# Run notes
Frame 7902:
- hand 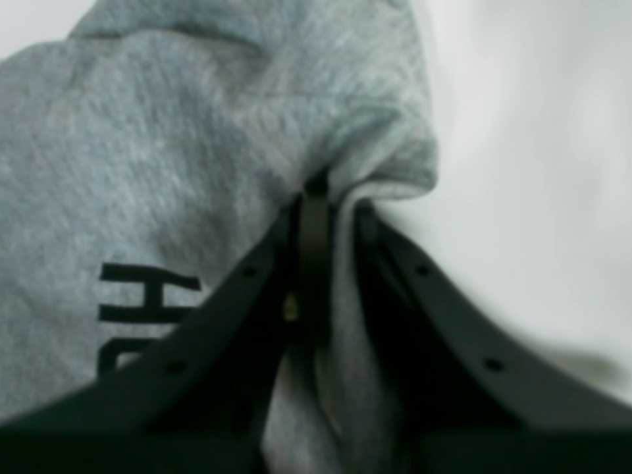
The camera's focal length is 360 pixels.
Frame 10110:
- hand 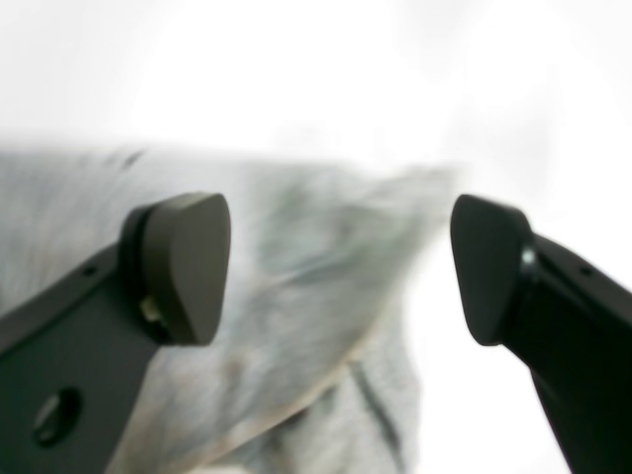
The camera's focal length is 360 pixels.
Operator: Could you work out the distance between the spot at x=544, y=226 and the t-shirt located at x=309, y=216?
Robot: ~14.5 cm
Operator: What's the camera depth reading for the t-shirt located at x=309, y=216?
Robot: ~23.0 cm
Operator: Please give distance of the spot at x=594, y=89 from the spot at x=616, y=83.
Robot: ~1.4 cm
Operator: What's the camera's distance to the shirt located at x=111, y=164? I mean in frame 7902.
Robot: ~12.4 cm
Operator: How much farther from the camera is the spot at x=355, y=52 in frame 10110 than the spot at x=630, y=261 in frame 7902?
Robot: 13.8 cm
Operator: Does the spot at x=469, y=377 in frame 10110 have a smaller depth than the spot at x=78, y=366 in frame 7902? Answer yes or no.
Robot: no
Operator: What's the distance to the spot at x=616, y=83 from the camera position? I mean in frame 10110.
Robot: ~21.5 cm
